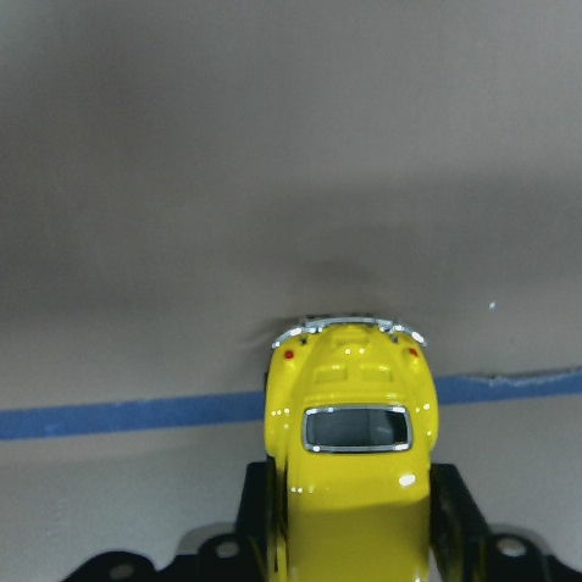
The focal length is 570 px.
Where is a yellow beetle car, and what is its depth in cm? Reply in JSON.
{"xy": [349, 402], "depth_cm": 13.3}
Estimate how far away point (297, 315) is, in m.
0.17
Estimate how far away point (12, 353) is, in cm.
16.3
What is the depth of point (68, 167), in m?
0.15
